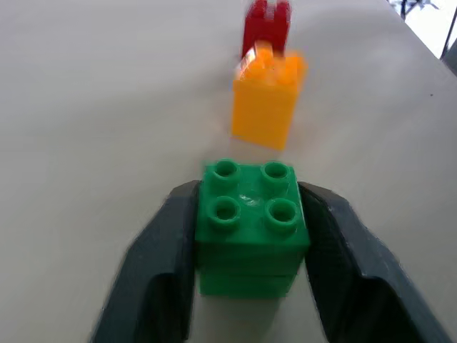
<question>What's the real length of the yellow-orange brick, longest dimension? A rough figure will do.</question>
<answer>5 centimetres</answer>
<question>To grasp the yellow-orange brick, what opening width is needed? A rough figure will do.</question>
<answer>3 centimetres</answer>
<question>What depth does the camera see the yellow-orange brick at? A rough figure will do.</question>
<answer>13 centimetres</answer>
